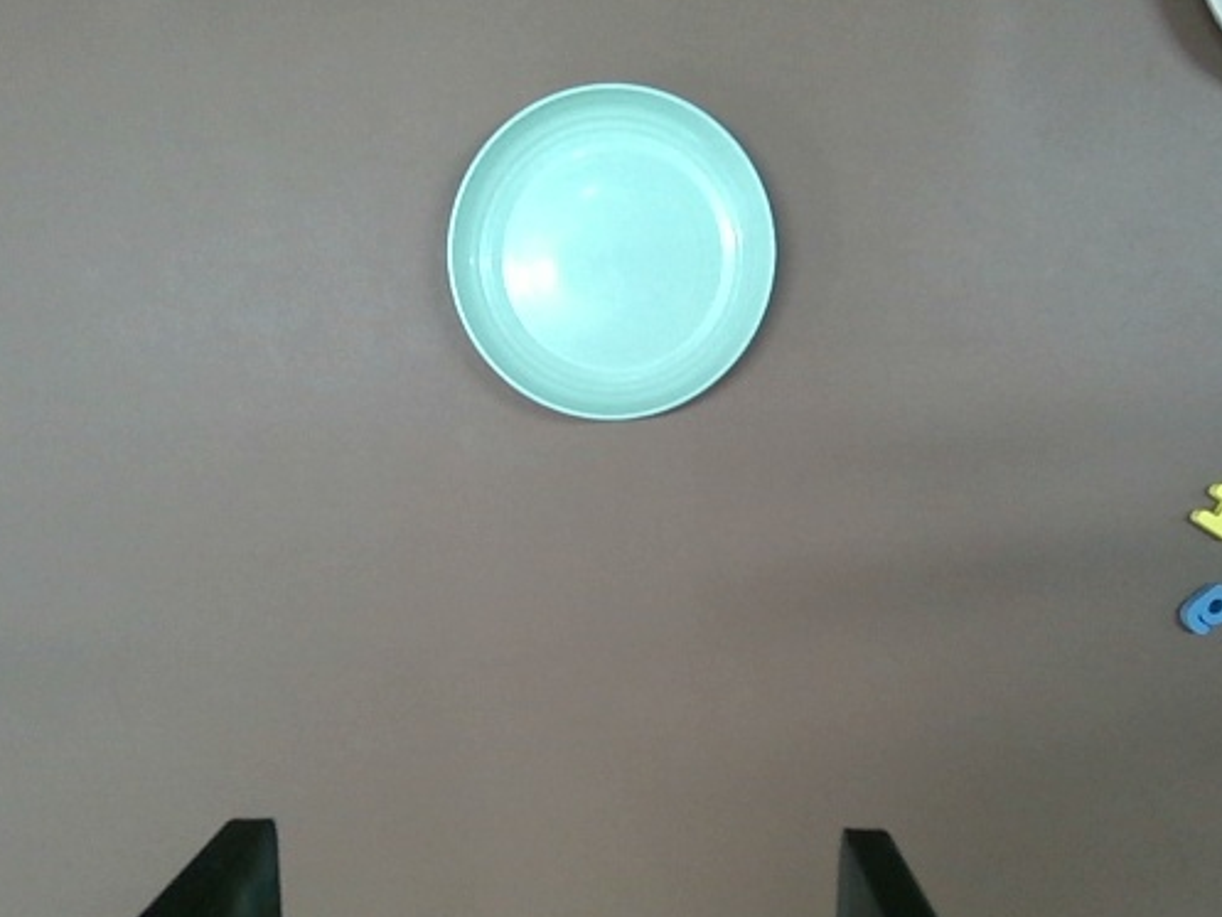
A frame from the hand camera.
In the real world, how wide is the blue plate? 0.198 m
